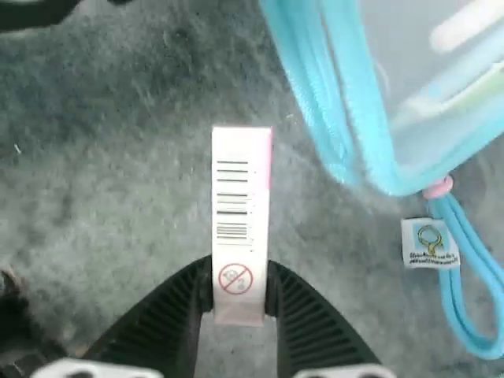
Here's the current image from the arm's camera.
What does the small tag seen at 430,244 measure across in centimetres? Answer: 3.1
How wide is the white block seen at 241,205 where the fingers would close on it in centimetres? Answer: 1.7
Compare the depth of the blue strap seen at 451,303 and the white block seen at 241,205; which is closer to the camera? Answer: white block
